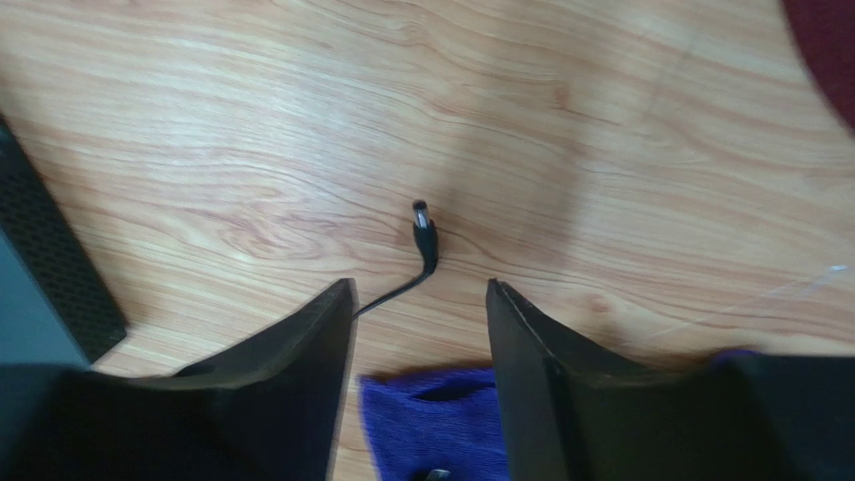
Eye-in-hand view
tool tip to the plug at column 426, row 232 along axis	0.03 m
